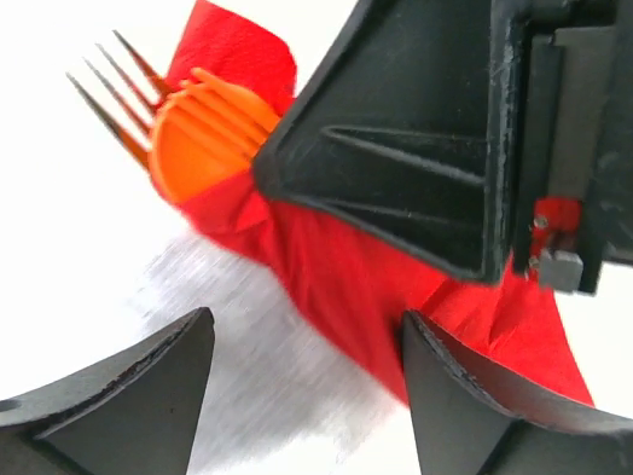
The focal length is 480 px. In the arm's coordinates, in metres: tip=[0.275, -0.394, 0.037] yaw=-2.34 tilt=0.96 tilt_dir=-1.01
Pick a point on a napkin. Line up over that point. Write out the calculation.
Napkin: pixel (338, 271)
Spot straight below the gripper: (295, 314)
Gap right in the image ≈ 0.012 m
Gap up in the image ≈ 0.015 m
Image right, in the arm's axes = (cos(yaw), sin(yaw)) = (cos(-2.34), sin(-2.34)) = (-0.696, -0.718)
Image up, in the arm's axes = (-sin(yaw), cos(yaw)) = (0.718, -0.696)
Move = gap right × image right + gap up × image up = 0.012 × (-0.696, -0.718) + 0.015 × (0.718, -0.696) = (0.002, -0.019) m
Target = tip + move = (0.275, -0.394) + (0.002, -0.019) = (0.277, -0.413) m
Distance to move = √(0.002² + (-0.019)²) = 0.019 m
Lined up to begin with (within 0.02 m)? 0.019 < 0.02, so yes
